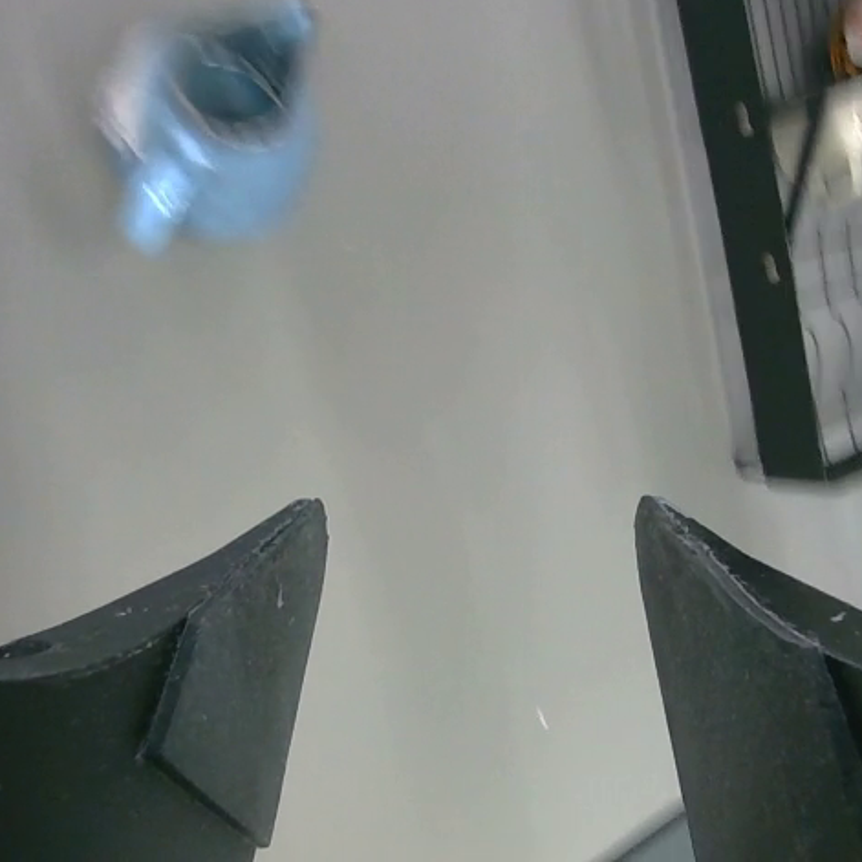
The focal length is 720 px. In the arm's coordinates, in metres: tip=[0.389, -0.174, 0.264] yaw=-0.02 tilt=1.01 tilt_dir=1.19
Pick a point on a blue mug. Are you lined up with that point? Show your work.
Blue mug: pixel (222, 147)
Going straight down, the gripper lands at: (250, 479)
Error right in the picture ≈ -0.030 m
Error up in the picture ≈ 0.133 m
Picture right, in the arm's axes = (cos(yaw), sin(yaw)) = (cos(-0.02), sin(-0.02)) = (1.000, -0.020)
Picture up, in the arm's axes = (-sin(yaw), cos(yaw)) = (0.020, 1.000)
Move = error right × picture right + error up × picture up = -0.030 × (1.000, -0.020) + 0.133 × (0.020, 1.000) = (-0.027, 0.134) m
Goal = tip + move = (0.389, -0.174) + (-0.027, 0.134) = (0.362, -0.040) m
Distance to move = √((-0.027)² + 0.134²) = 0.137 m
Lined up (within 0.02 m)? 0.137 ≥ 0.02, so no
